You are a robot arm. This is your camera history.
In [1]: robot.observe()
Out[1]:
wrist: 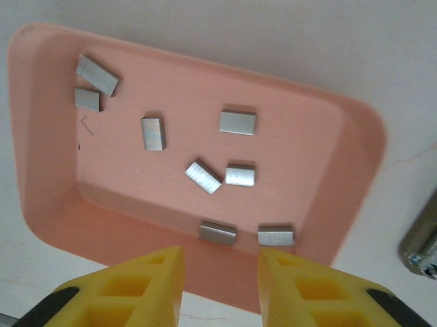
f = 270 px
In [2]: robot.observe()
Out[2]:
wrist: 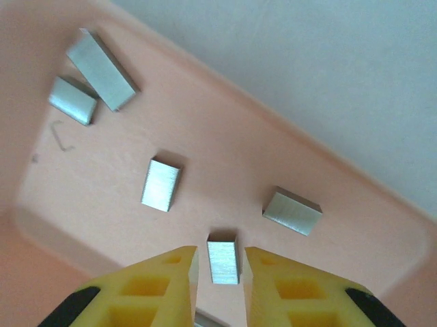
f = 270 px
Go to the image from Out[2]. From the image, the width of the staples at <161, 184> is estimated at 13 millimeters.
